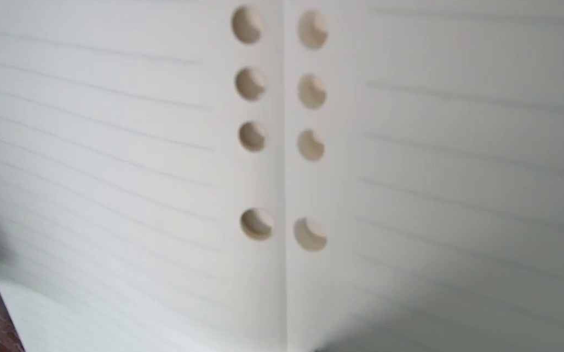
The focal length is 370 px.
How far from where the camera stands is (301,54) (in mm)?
65

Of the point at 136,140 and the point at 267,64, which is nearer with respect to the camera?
the point at 267,64

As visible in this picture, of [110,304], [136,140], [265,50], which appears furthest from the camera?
[110,304]

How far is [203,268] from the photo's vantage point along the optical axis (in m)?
0.101

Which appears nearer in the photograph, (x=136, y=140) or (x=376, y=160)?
(x=376, y=160)

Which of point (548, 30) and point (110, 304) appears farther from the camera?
point (110, 304)

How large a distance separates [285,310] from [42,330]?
13.8 centimetres

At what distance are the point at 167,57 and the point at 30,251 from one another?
0.358ft

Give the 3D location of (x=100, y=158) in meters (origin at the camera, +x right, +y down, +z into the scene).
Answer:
(-0.047, -0.004, 0.101)

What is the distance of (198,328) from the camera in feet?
0.370

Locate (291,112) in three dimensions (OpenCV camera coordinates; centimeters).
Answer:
(0.2, -1.1, 7.1)

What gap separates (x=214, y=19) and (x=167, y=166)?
0.036m

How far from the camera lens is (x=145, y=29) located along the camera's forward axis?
0.257ft

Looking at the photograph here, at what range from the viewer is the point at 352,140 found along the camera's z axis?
0.067m

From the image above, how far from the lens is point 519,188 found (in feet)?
0.187

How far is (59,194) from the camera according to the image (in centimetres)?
11.7

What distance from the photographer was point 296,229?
0.269 feet

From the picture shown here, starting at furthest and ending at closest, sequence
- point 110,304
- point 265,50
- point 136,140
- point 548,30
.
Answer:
1. point 110,304
2. point 136,140
3. point 265,50
4. point 548,30

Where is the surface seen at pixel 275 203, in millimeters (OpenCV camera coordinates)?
(-1, 6, 82)

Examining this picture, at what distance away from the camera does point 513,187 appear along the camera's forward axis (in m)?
0.057

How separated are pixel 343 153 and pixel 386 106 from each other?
0.039ft

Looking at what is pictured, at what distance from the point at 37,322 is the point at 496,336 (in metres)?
0.185
